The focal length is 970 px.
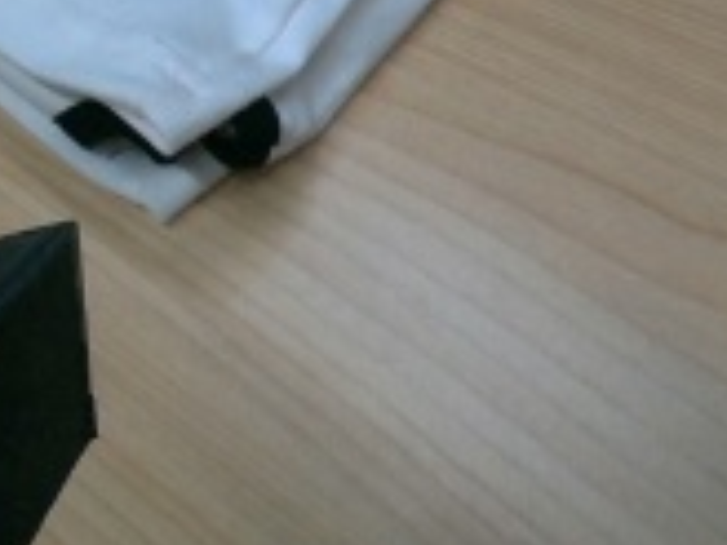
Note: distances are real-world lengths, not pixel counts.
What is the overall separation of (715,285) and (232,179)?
0.100 metres

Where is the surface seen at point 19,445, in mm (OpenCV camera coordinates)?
(-30, 15, 85)

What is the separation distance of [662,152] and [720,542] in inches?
3.22

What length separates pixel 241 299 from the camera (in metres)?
0.188

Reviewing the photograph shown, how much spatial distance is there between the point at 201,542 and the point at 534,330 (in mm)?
69

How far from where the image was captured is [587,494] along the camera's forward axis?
159mm

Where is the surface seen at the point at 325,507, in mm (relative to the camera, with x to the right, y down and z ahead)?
(-6, 39, 162)

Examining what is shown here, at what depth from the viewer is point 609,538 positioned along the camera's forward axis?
155mm

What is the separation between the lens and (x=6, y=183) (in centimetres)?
21.0

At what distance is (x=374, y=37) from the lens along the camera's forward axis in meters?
0.217

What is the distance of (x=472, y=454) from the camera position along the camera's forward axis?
0.165m

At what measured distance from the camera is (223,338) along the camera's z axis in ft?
0.600

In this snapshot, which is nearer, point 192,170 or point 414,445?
point 414,445

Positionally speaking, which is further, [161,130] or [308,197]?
[308,197]

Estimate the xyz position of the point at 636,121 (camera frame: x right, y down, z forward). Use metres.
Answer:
(0.058, -0.032, 0.204)

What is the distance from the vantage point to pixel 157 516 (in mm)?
164

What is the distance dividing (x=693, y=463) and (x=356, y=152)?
0.092 metres

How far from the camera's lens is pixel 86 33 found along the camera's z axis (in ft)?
0.659

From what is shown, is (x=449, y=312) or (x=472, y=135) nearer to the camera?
(x=449, y=312)

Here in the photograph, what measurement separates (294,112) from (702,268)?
0.087 meters

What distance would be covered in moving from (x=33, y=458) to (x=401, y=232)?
0.115m
